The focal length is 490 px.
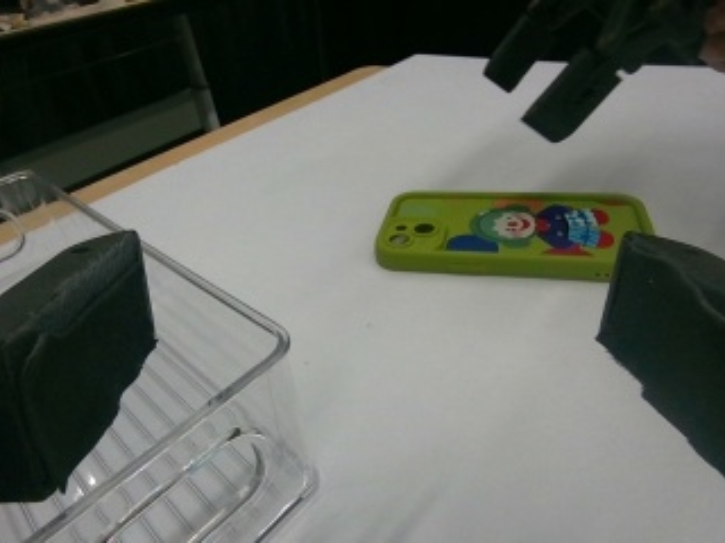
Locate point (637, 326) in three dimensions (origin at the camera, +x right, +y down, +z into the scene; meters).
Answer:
(0.047, 0.010, 0.086)

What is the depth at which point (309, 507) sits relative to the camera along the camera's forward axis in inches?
7.02

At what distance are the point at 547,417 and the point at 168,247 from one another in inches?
10.51

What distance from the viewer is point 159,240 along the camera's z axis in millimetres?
353

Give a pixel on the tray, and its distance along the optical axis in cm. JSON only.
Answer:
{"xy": [184, 388], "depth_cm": 22.8}

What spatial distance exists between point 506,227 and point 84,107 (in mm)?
1873

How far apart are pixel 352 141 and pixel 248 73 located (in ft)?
7.093

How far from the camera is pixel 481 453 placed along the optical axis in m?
0.189

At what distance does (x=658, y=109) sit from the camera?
44.2 centimetres

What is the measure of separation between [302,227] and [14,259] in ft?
0.592

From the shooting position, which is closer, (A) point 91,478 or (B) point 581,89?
(A) point 91,478

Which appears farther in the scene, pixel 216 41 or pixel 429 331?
pixel 216 41

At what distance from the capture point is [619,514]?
0.166 metres

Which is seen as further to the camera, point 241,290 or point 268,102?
point 268,102

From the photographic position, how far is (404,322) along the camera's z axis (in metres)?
0.253

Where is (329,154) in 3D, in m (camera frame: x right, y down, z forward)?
(-0.030, -0.105, 0.444)

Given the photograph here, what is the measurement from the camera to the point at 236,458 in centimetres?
19.2

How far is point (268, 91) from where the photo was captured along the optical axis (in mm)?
2490
